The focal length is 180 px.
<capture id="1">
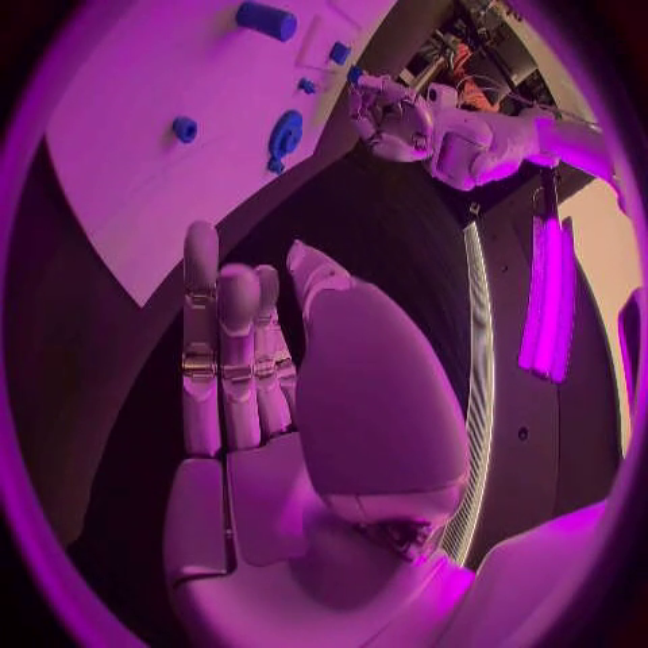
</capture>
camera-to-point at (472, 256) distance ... 1.591 meters
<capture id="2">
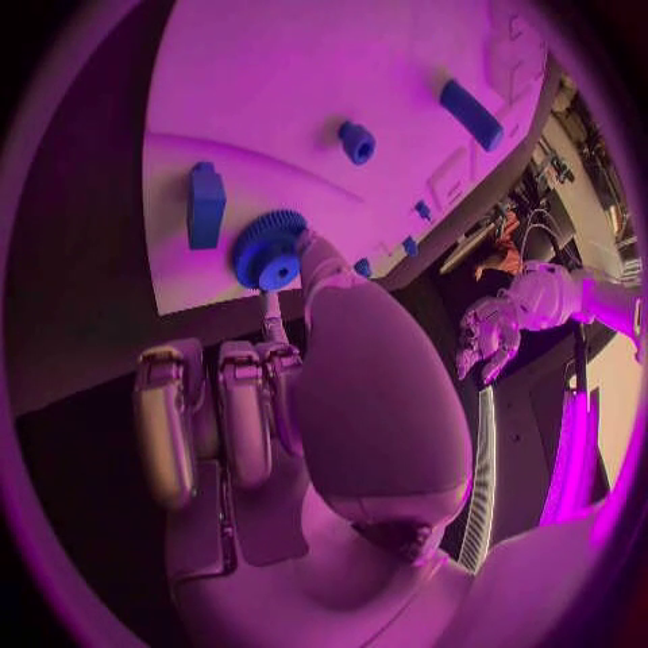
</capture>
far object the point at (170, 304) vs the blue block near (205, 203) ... the point at (170, 304)
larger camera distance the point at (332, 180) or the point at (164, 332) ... the point at (164, 332)
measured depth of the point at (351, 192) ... 0.110 meters
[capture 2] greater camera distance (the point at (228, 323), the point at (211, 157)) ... the point at (228, 323)
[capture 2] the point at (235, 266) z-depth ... 0.115 meters
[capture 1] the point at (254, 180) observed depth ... 0.223 meters
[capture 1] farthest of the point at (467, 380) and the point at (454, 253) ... the point at (454, 253)
